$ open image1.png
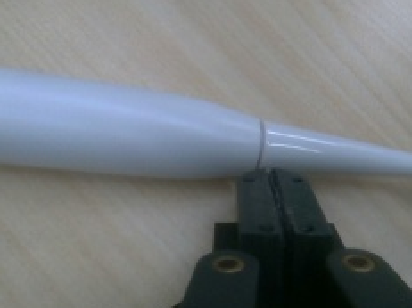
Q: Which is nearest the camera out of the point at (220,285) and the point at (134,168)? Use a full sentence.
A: In this photo, of the point at (220,285) and the point at (134,168), the one closer to the camera is the point at (220,285).
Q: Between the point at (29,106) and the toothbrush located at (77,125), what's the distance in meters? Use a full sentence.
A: The 3D distance between the point at (29,106) and the toothbrush located at (77,125) comes to 0.013 metres.
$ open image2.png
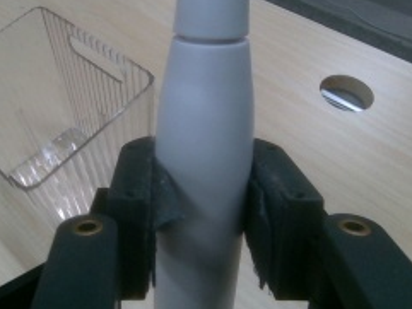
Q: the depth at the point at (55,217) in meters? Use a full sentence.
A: The image puts the point at (55,217) at a depth of 0.197 metres.
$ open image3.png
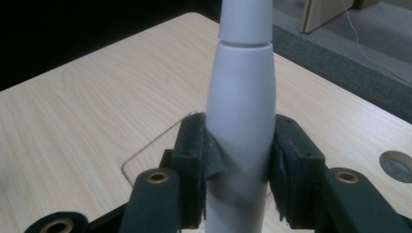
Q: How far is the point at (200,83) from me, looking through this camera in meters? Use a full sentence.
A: The depth of the point at (200,83) is 0.467 metres.
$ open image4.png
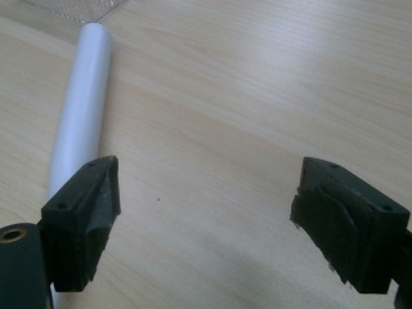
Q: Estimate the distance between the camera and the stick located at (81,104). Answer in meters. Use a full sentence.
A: Seen from the camera, the stick located at (81,104) lies at a depth of 0.167 metres.
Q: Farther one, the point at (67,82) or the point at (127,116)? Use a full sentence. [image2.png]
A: For the point at (67,82) versus the point at (127,116), the deeper object is the point at (67,82).
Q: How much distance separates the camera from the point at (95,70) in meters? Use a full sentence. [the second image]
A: The point at (95,70) appears at a camera distance of 0.237 metres.
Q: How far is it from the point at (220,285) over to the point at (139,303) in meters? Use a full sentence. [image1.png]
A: Taking depth into account, the point at (220,285) and the point at (139,303) are 0.053 metres apart.
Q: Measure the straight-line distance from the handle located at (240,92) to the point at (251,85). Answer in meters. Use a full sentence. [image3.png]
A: The distance from the handle located at (240,92) to the point at (251,85) is 0.004 metres.
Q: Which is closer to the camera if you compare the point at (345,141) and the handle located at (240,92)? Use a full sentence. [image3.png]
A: Comparing the point at (345,141) and the handle located at (240,92), the smaller distance from the camera belongs to the handle located at (240,92).
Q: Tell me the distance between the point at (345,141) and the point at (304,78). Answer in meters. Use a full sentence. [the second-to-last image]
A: The real-world distance between the point at (345,141) and the point at (304,78) is approximately 0.141 metres.
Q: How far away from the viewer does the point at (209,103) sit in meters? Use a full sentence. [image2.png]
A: The camera depth at the point at (209,103) is 0.080 metres.
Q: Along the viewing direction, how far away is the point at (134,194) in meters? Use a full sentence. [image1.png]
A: Seen from the camera, the point at (134,194) lies at a depth of 0.118 metres.
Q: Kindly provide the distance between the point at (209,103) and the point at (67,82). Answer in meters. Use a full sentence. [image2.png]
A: The estimated distance from the point at (67,82) to the point at (209,103) is 0.217 metres.
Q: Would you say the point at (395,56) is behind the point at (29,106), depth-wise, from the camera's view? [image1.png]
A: Yes
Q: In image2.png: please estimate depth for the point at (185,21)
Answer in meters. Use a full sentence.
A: The distance between the lens and the point at (185,21) is 0.078 metres.
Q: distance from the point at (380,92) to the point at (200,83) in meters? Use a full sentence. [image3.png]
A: The direct distance between the point at (380,92) and the point at (200,83) works out to 1.223 metres.
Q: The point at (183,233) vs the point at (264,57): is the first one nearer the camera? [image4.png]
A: Yes
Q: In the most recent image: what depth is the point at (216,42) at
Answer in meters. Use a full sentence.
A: The point at (216,42) lies at roughly 0.240 metres from the camera.
